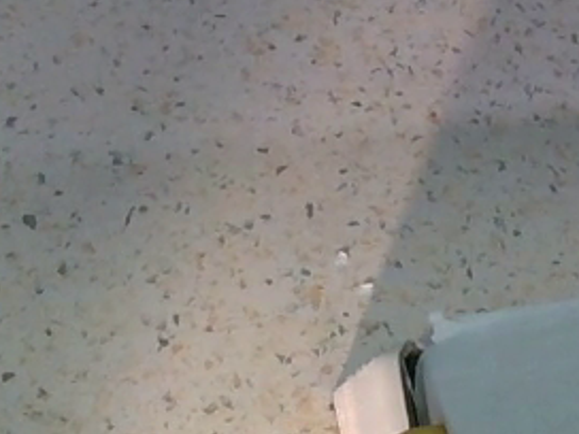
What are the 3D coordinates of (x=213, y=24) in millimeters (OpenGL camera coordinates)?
(-22, 57, -252)

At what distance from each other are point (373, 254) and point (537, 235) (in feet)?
0.162

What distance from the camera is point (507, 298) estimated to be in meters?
0.232

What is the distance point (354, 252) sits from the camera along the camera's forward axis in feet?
0.769

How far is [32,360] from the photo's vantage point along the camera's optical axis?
0.224 metres

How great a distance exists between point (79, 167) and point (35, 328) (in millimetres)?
44

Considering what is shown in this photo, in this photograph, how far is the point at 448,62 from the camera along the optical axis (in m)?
0.252

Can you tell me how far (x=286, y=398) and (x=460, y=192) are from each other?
76 millimetres

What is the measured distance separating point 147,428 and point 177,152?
0.074 m

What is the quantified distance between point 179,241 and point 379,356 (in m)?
0.062

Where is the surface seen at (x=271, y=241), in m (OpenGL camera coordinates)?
(-0.004, -0.007, -0.234)

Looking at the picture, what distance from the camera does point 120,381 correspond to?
0.732ft

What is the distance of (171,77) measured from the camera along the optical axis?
9.70 inches

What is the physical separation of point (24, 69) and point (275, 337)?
0.102m

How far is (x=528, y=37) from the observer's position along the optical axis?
0.256 m

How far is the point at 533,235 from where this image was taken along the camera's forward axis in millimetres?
238

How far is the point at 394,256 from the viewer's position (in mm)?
234

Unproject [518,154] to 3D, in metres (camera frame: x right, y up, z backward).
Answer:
(0.069, 0.019, -0.244)
